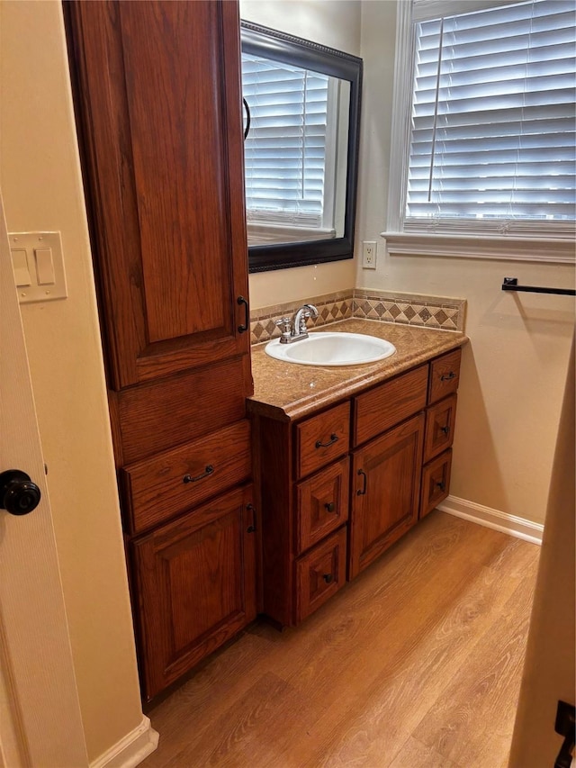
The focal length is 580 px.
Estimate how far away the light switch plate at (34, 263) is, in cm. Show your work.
Endpoints: (38, 231), (38, 302)
True size ≈ 12.9 cm
Size in the image = 302 − 231 = 71 px
Distance = focal length × true size / size in the image = 580 × 12.9 / 71 = 105.4 cm
